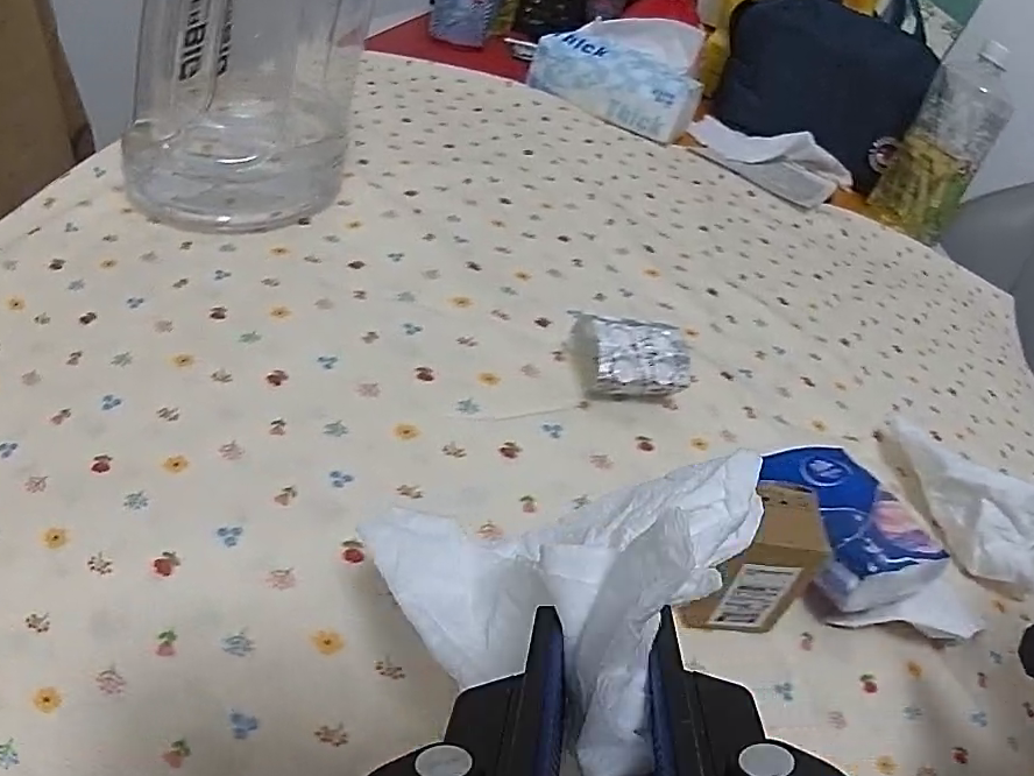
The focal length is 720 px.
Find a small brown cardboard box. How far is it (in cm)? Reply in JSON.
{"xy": [769, 576], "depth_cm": 20.7}
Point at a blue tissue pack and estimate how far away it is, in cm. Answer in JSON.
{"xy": [885, 555], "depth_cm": 23.7}
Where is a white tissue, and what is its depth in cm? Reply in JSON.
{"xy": [1020, 534], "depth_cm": 28.2}
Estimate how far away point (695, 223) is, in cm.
46.9
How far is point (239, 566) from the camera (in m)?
0.183
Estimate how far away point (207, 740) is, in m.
0.146
